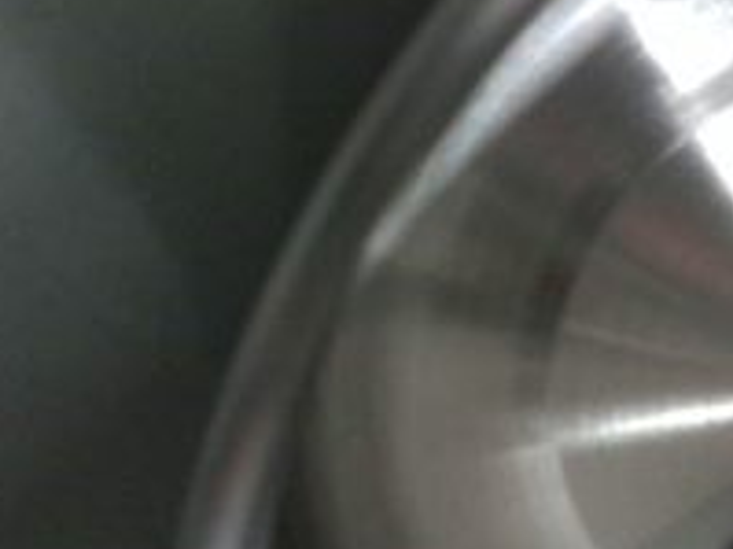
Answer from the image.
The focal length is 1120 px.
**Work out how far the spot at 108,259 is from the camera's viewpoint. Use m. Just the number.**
0.101

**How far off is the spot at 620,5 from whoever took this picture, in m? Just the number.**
0.099

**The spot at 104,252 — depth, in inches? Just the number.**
4.0

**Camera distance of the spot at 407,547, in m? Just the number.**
0.110

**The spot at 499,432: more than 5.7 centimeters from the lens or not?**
yes

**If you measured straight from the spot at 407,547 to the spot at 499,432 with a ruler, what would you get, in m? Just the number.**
0.014

